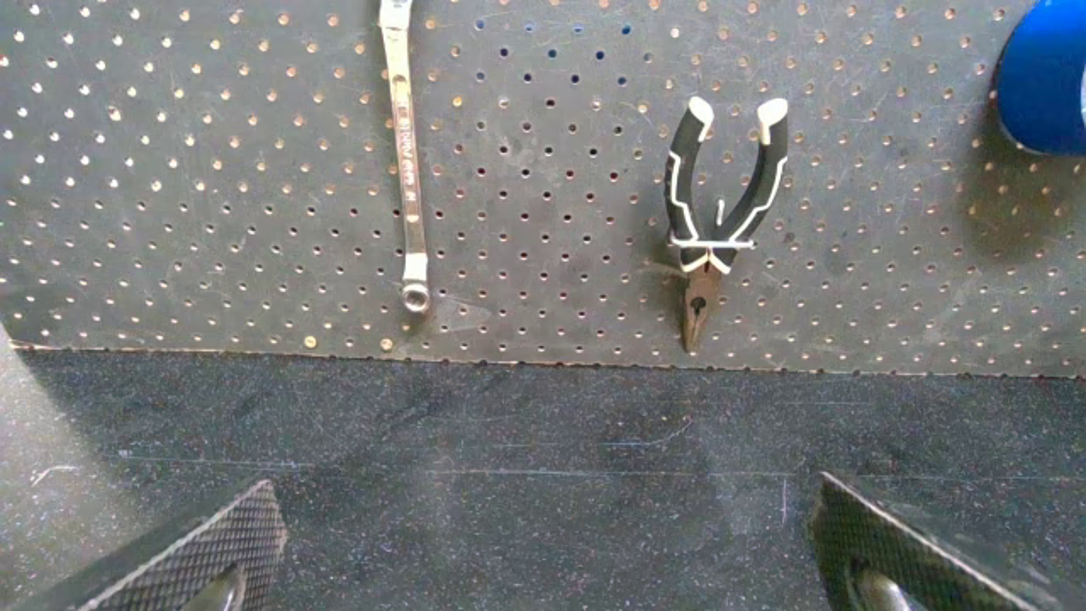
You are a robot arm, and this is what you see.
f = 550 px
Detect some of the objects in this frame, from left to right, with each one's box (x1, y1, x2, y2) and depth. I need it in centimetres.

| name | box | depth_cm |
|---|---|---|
| gray metal pegboard | [0, 0, 1086, 375] | 32.4 |
| silver metal wrench | [378, 0, 431, 314] | 28.3 |
| black and white pliers | [663, 97, 789, 353] | 30.2 |

